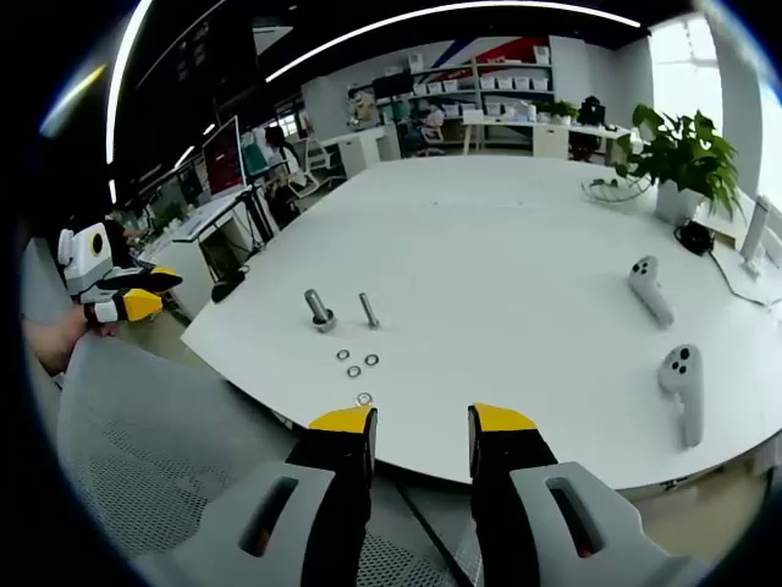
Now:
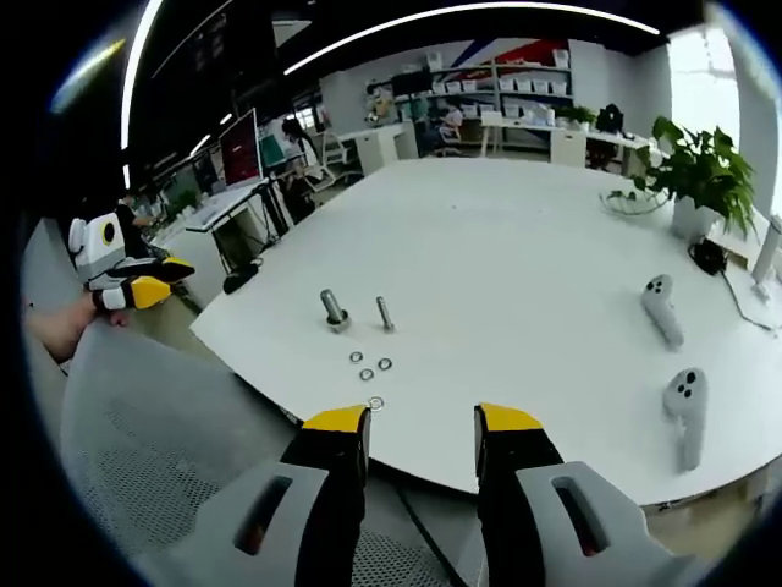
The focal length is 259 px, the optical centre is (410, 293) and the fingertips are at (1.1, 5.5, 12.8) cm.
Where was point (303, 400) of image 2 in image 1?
[293, 401]
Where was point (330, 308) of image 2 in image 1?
[315, 308]
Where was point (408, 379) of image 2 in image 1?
[397, 376]
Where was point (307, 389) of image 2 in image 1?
[298, 392]
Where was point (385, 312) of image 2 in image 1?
[369, 308]
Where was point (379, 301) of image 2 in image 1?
[362, 297]
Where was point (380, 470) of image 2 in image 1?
[381, 468]
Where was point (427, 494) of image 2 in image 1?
[427, 490]
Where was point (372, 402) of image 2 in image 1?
[361, 398]
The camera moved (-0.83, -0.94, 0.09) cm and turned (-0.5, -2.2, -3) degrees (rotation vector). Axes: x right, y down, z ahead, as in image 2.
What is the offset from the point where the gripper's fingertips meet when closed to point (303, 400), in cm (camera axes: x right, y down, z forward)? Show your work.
In image 1: (293, 401)
Lens distortion: too large to triangulate
Depth ≈ 29.7 cm
Right of the camera ≈ -14.0 cm
Down from the camera ≈ 14.0 cm
From the fingertips = (right, down, depth) - fingertips = (-14.0, 14.0, 29.7) - (1.1, 5.5, 12.8) = (-15.1, 8.5, 16.9) cm
Between the fingers? no
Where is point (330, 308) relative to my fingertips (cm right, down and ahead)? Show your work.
In image 1: (315, 308)
Lens distortion: small
With the camera's turn undone = (315, 308) rotated by (0.5, 2.2, 3) degrees = (326, 301)
Parallax in y = 301 - 308 = -7 px, too small to triangulate
Depth ≈ 35.9 cm
Right of the camera ≈ -11.5 cm
Down from the camera ≈ 2.2 cm
From the fingertips = (right, down, depth) - fingertips = (-11.5, 2.2, 35.9) - (1.1, 5.5, 12.8) = (-12.6, -3.3, 23.1) cm
Between the fingers? no
